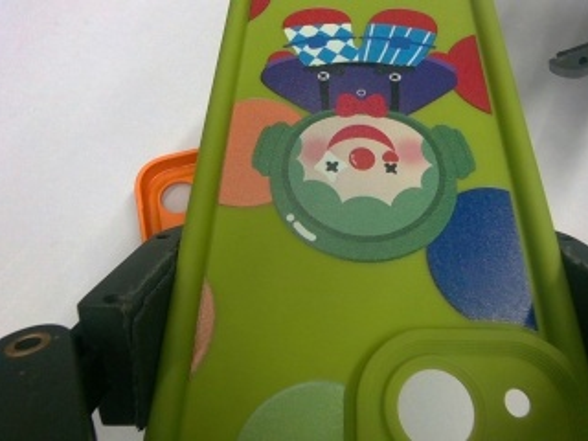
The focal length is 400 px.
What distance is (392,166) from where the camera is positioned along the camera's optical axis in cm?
7.6

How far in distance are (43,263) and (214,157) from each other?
0.461 feet

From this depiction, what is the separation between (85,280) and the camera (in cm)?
17.7

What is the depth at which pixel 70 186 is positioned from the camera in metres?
0.196

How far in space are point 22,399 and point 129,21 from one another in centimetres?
24.4

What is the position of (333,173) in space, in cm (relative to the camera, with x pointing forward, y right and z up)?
(7.7, 0.8, 0.9)

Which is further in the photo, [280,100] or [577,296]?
[280,100]

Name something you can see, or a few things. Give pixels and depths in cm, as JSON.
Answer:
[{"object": "orange phone case", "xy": [162, 188], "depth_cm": 18.8}, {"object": "green phone case", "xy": [364, 228], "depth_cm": 7.1}]

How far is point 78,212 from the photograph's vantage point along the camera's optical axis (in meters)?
0.191

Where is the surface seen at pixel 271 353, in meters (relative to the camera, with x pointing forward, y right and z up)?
(0.065, -0.004, -0.022)

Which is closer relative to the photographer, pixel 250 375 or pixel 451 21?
pixel 250 375

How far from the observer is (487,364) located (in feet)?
0.196

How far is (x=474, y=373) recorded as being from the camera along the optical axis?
0.059 m

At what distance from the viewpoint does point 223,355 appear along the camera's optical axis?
2.62 inches

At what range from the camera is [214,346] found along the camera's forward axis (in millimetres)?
68

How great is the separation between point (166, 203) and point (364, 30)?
0.125m
